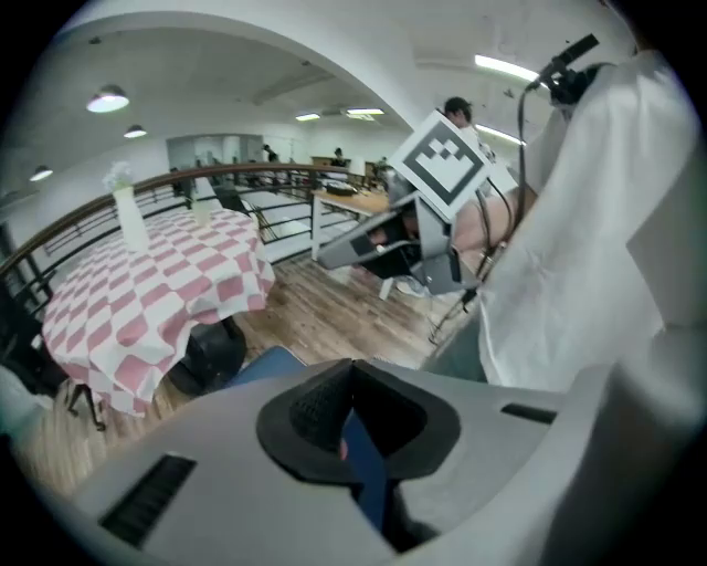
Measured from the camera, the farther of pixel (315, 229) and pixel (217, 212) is pixel (315, 229).
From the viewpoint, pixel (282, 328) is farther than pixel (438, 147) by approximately 100 cm.
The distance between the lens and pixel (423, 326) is 135 cm.
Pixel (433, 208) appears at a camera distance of 12 cm.
